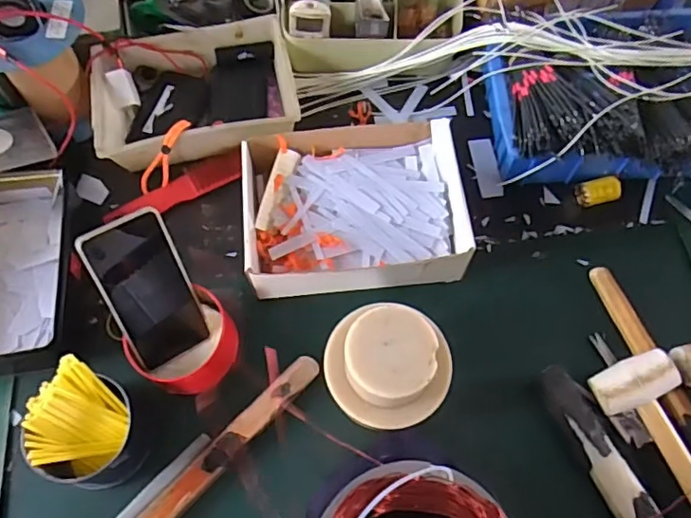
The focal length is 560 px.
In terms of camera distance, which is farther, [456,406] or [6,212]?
[6,212]

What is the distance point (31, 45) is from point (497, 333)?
615 millimetres

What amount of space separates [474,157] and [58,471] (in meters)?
0.592

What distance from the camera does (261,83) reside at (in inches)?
29.24

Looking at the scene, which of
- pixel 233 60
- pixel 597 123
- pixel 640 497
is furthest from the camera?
pixel 233 60

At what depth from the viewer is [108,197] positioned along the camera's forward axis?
27.91 inches

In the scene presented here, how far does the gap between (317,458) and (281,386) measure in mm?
81

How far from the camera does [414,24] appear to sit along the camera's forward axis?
76.7 cm

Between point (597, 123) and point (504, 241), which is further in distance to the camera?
point (504, 241)

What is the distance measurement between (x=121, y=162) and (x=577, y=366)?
0.586 meters

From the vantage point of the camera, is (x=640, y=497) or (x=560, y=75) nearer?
(x=640, y=497)

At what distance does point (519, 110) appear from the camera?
2.128ft

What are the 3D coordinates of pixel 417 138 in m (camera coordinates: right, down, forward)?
(0.087, -0.145, 0.673)

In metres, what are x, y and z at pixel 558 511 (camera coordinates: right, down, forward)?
(0.210, 0.249, 0.549)

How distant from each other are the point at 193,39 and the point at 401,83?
0.286 metres

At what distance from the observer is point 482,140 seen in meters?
0.741

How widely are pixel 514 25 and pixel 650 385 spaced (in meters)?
0.440

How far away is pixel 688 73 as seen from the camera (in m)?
0.639

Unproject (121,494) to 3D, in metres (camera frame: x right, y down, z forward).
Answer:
(-0.225, 0.237, 0.560)

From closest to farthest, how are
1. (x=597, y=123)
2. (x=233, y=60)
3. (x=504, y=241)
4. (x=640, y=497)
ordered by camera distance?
1. (x=640, y=497)
2. (x=597, y=123)
3. (x=504, y=241)
4. (x=233, y=60)

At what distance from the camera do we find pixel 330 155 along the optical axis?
2.201 feet

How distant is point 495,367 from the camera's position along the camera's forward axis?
60.6 cm

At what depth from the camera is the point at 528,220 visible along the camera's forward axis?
68.9 centimetres
